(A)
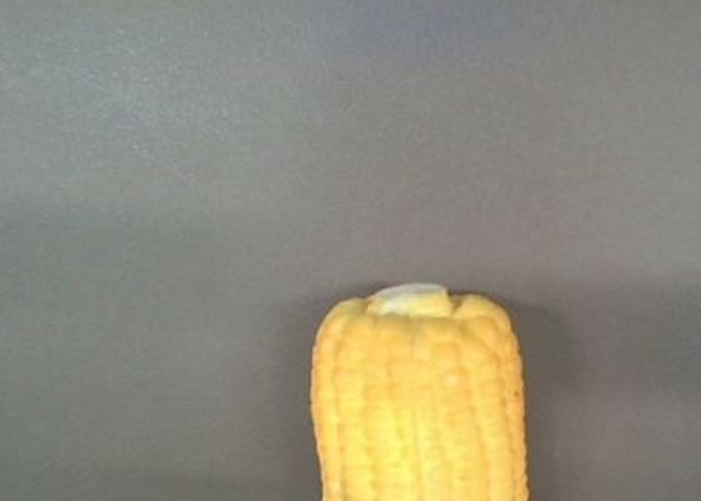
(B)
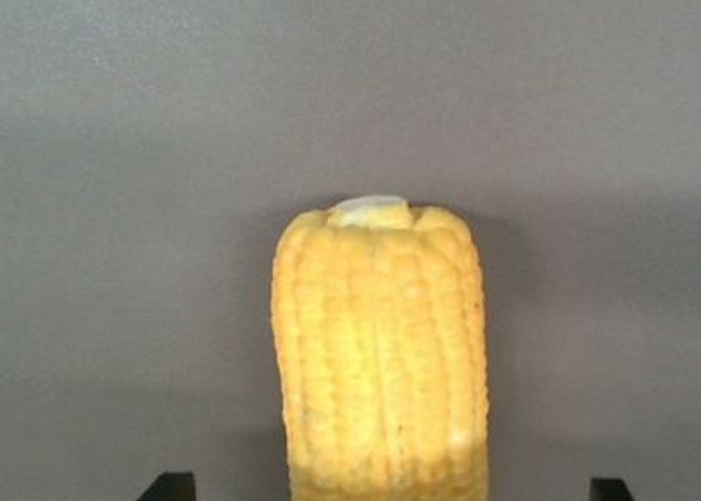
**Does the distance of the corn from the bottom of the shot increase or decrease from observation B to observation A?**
decrease

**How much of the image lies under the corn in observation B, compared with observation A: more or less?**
more

